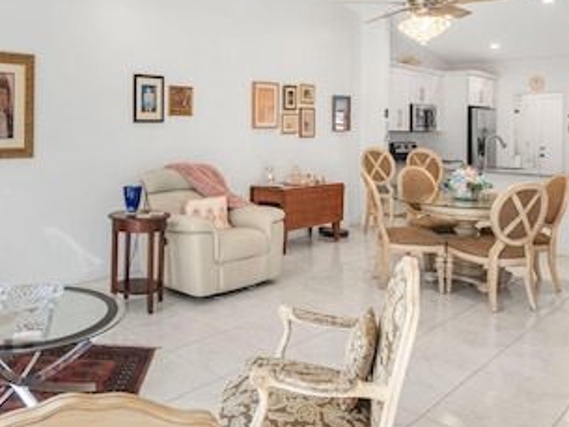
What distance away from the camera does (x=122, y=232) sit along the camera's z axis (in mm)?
4507

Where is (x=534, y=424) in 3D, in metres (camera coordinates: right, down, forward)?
(1.13, 0.96, 2.90)

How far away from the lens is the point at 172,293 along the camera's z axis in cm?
463

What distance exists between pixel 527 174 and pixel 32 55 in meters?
5.20

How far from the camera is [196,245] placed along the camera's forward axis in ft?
14.2

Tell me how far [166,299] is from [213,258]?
1.75 feet

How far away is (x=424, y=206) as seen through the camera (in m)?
4.96

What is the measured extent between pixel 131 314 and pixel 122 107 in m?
1.81

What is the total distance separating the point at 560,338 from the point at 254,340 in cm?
201

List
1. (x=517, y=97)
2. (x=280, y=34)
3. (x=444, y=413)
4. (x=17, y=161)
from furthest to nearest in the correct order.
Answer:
(x=517, y=97), (x=280, y=34), (x=17, y=161), (x=444, y=413)

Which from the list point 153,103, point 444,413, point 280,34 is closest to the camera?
point 444,413

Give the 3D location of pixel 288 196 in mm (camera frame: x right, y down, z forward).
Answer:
(12, -196, 5813)

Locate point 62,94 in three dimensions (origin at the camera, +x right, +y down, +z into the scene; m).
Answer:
(-1.85, -0.99, 4.30)

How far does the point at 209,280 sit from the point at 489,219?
7.37ft

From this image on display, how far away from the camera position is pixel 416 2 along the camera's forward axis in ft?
12.6

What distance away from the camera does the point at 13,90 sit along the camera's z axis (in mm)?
4007

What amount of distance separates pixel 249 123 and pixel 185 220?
1.85 meters

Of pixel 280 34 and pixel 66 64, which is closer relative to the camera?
pixel 66 64

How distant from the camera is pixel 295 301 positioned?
14.9ft

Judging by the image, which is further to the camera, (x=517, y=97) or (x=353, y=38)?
(x=517, y=97)

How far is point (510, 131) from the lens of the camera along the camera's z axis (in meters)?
9.73

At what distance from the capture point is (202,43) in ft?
17.3

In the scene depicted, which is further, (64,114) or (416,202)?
(416,202)
